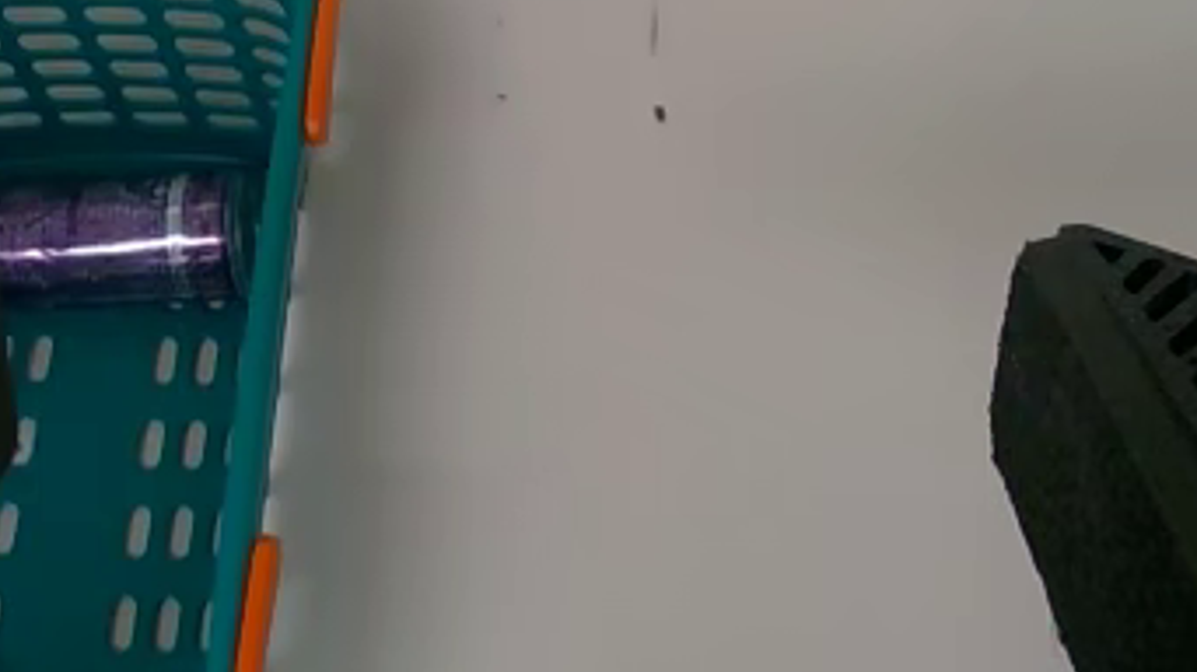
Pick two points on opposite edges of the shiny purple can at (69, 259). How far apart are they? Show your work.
True size ~ 4.9 cm
Edge pixels: (67, 187), (71, 302)
Apparent size = sqrt((71 - 67)**2 + (302 - 187)**2) = 115 px
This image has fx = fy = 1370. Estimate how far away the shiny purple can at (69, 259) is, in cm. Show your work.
Depth = focal length * true size / apparent size = 1370 * 4.9 / 115 = 58.4 cm
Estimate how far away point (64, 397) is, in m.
0.59
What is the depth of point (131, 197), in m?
0.57
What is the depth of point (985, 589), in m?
0.43
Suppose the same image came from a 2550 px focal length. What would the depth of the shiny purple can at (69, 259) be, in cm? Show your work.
Depth = focal length * true size / apparent size = 2550 * 4.9 / 115 = 108.7 cm
